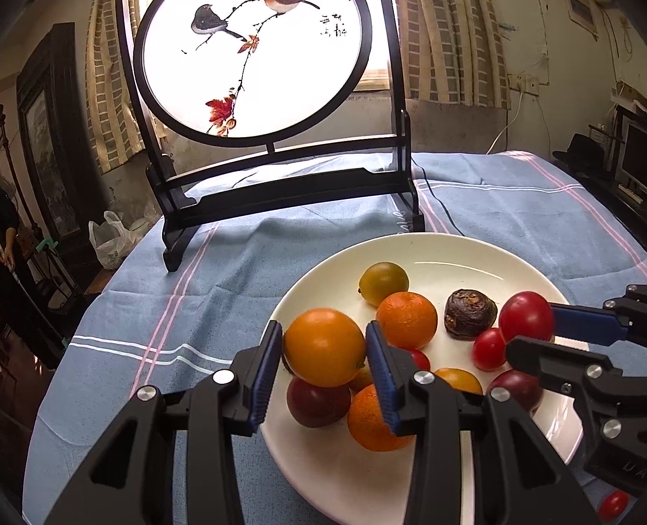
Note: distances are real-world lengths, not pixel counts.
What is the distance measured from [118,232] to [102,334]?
0.86 m

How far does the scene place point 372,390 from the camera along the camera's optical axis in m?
0.14

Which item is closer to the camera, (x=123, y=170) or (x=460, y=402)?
(x=460, y=402)

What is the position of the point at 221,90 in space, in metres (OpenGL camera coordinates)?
(-0.123, 0.209, -0.249)

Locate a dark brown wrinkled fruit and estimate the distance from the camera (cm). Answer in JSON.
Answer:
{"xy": [470, 314], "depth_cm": 16.9}

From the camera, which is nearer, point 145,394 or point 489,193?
point 145,394

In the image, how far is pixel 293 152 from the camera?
309 millimetres

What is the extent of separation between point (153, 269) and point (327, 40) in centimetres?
38.6

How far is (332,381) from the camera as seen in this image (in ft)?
0.34

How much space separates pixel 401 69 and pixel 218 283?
0.33 meters

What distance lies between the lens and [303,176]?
1.097 feet

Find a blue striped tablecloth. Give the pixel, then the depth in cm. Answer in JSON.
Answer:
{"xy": [178, 307], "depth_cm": 25.9}

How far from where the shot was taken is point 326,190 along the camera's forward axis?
0.34m

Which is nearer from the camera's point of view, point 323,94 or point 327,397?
point 327,397

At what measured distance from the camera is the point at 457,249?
0.763ft

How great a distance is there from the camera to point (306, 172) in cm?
48.7

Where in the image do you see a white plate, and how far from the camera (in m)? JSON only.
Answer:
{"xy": [446, 248], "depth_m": 0.237}

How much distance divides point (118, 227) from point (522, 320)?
119.3 centimetres

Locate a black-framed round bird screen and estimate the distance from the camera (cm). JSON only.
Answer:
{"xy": [259, 61], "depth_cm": 23.4}

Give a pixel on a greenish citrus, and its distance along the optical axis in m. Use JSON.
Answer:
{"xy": [384, 283], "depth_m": 0.203}

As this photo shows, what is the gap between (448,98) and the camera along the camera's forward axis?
64.2 cm

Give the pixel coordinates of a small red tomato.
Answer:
(613, 506)

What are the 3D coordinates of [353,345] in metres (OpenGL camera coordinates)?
(0.013, -0.035, -0.107)
